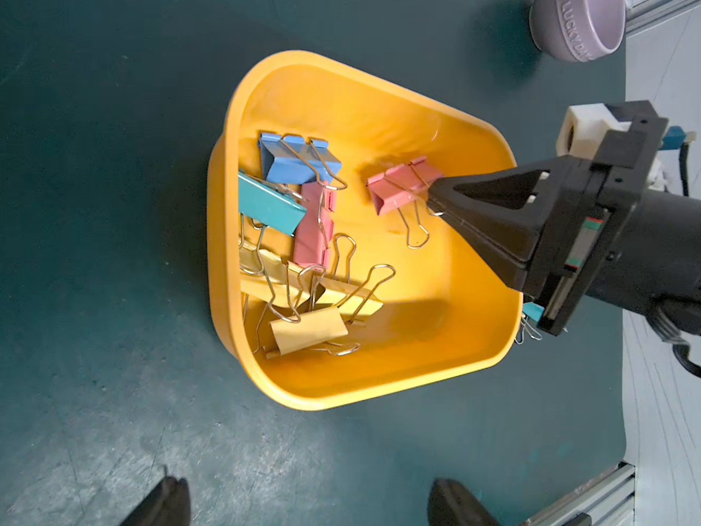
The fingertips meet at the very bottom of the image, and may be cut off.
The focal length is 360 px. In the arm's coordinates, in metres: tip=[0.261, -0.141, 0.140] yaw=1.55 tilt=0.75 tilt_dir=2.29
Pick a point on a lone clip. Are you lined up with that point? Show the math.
Lone clip: pixel (394, 192)
Going straight down, the gripper lands at: (181, 395)
Gap right in the image ≈ 0.143 m
Gap up in the image ≈ 0.121 m
Image right, in the arm's axes = (cos(yaw), sin(yaw)) = (cos(1.55), sin(1.55)) = (0.021, 1.000)
Image up, in the arm's axes = (-sin(yaw), cos(yaw)) = (-1.000, 0.021)
Move = gap right · image right + gap up · image up = 0.143 · (0.021, 1.000) + 0.121 · (-1.000, 0.021) = (-0.118, 0.146) m
New position = tip + move = (0.261, -0.141) + (-0.118, 0.146) = (0.143, 0.005) m
Distance to move = √((-0.118)² + 0.146²) = 0.188 m
Lined up (within 0.02 m)? 0.188 ≥ 0.02, so no
